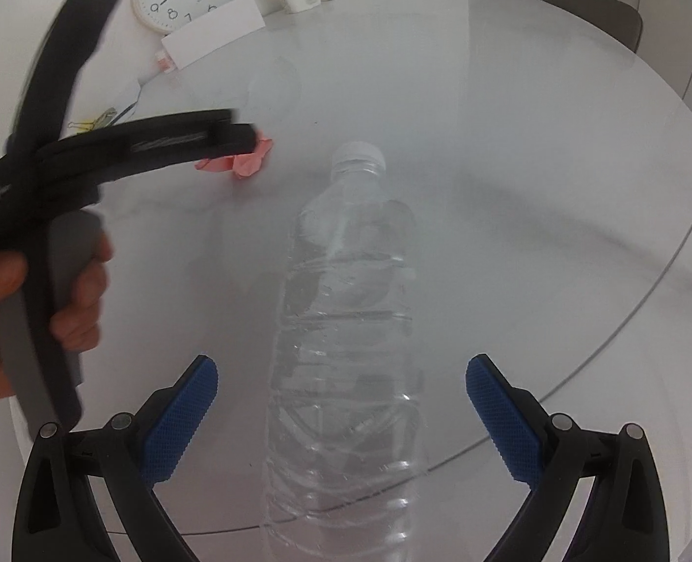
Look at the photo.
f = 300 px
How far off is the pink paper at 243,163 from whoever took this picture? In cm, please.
21.9 cm
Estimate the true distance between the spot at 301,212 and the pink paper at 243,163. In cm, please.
7.5 cm
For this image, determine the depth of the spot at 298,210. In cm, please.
19.7 cm
